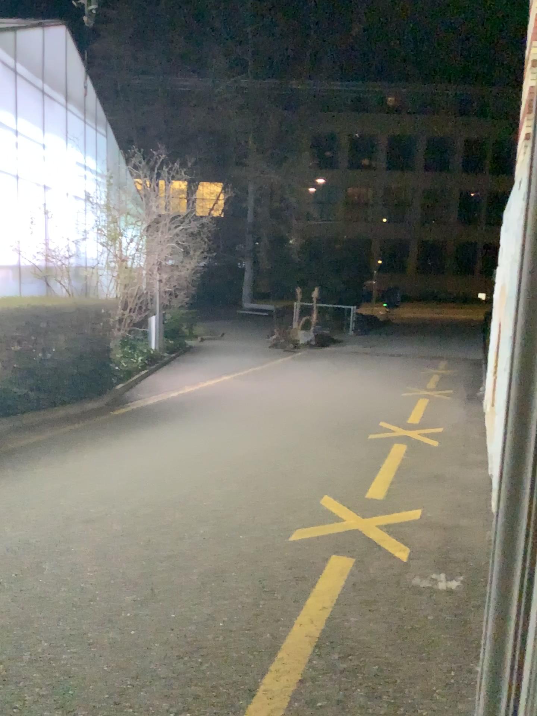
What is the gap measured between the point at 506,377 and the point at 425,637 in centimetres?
249

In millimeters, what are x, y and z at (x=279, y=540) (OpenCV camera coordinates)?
(84, 1302, 4070)

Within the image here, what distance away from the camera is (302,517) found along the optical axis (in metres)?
4.44

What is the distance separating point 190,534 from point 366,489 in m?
1.62

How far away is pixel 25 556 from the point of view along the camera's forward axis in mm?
3713

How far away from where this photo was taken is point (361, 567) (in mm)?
3664

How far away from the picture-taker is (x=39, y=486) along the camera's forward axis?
4.95 metres

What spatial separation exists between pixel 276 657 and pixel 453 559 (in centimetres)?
152

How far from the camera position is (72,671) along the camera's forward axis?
8.67ft

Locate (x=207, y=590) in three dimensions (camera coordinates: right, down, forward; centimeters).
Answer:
(-34, 136, 337)

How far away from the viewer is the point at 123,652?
9.15 feet

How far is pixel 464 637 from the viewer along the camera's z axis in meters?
2.96

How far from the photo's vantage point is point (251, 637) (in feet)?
9.60

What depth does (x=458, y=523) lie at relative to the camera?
4.35 metres

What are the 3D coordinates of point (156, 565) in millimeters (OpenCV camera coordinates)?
(-683, 1324, 3654)
